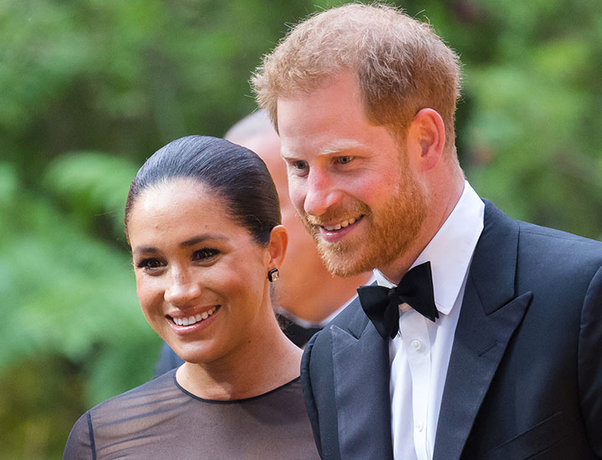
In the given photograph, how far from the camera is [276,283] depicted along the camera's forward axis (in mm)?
6066

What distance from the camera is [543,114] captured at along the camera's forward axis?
11922 mm

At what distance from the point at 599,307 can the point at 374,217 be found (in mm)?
660

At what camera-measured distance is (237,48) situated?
14203 mm

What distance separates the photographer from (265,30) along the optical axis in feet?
46.3

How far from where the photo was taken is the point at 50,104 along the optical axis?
45.0 ft

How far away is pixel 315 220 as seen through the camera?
4344 millimetres

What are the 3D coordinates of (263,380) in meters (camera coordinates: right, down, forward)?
(-0.12, 0.47, 5.36)

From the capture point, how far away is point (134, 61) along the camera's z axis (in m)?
13.6

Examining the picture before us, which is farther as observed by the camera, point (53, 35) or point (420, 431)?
point (53, 35)

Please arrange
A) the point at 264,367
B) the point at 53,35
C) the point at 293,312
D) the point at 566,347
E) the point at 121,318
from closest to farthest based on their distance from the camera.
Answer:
the point at 566,347, the point at 264,367, the point at 293,312, the point at 121,318, the point at 53,35

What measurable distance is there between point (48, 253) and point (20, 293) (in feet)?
2.15

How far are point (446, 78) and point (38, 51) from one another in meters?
8.94

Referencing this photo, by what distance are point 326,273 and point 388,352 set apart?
2.46 metres

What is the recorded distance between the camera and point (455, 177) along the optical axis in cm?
454

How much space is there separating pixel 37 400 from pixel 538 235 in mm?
8602

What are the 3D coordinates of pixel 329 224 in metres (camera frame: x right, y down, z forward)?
(0.07, -0.01, 4.32)

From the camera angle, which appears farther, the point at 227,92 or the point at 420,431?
the point at 227,92

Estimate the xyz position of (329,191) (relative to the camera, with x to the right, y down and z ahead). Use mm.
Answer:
(70, -97, 4254)

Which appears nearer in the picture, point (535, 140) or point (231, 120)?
point (535, 140)

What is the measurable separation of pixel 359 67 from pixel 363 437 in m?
0.97

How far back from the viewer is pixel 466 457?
4.09 metres

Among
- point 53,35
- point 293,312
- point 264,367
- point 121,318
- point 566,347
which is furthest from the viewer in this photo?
point 53,35
